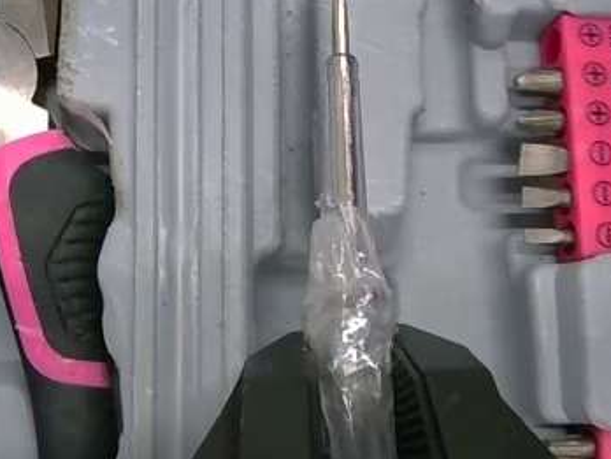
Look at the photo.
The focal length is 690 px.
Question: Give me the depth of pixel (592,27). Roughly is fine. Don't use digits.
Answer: thirteen centimetres

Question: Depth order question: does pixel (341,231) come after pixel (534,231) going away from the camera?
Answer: no

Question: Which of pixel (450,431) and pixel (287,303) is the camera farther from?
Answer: pixel (287,303)

